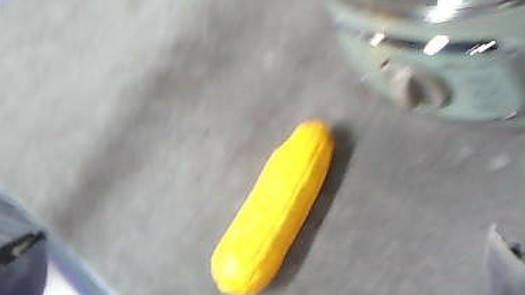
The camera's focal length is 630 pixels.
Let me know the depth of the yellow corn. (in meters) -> Roughly 0.419 meters
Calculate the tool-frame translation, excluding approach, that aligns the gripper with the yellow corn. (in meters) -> Left: 0.018 meters, then down: 0.156 meters
